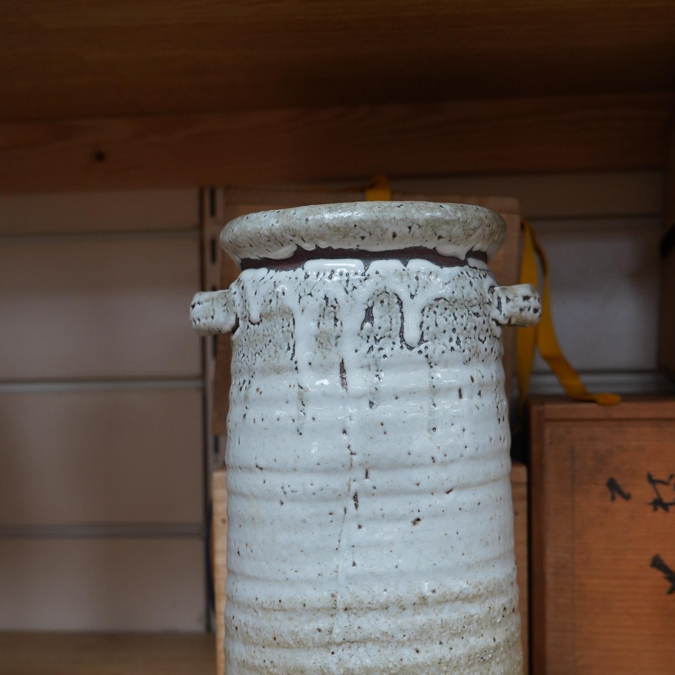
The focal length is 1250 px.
Checking: how far is the yellow ribbon at (547, 332) from my camera right now? Use inches. Reply in plain English.
Approximately 24.1in.

How far from the camera would you say the white glazed vase at (368, 525) is? Use inches. Reply in plain English.
18.8in or so.

Tell me whether the flared lip of vase at (365, 231) is closer to the camera than the spot at (197, 512). True or false?
True

